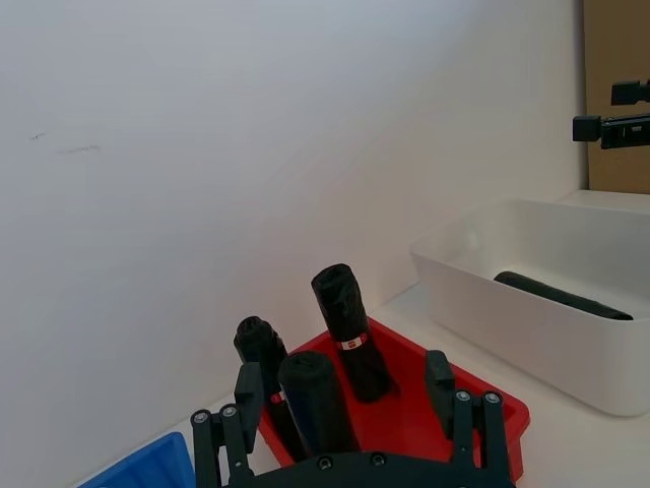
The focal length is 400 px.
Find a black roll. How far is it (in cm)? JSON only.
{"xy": [314, 403], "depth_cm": 27.5}
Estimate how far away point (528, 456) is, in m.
0.347
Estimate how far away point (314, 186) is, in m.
0.547
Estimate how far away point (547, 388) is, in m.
0.405
